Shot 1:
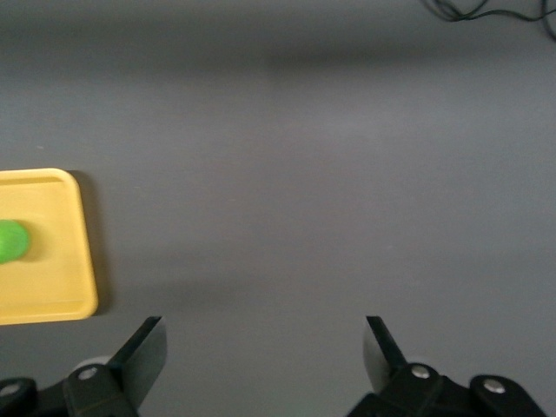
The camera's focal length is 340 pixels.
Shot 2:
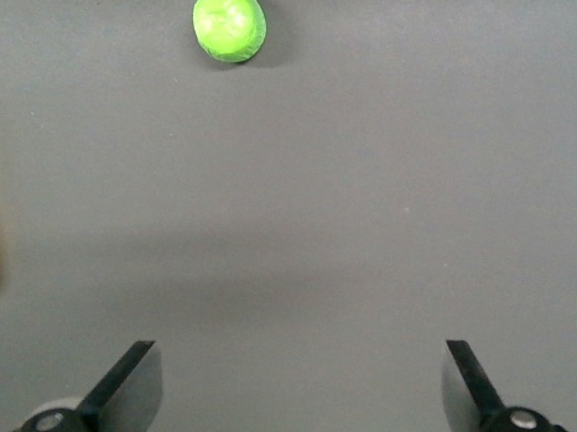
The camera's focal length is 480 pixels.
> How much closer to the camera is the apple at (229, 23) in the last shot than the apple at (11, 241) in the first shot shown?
8.3 cm.
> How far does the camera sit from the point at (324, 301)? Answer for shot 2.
60.2 cm.
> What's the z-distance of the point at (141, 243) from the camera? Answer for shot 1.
58.7 cm.
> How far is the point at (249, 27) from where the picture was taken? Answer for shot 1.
53.5 cm.
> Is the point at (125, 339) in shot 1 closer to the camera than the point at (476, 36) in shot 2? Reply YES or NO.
NO.
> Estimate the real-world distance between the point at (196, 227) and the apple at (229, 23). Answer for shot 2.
24.4 cm.
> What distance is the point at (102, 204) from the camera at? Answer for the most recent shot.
59.1 cm.
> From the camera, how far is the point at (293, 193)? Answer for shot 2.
57.1 cm.
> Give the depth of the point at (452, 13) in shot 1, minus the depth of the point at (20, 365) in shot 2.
-11.5 cm.
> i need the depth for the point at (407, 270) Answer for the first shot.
60.6 cm.
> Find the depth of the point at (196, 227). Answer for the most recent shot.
59.0 cm.
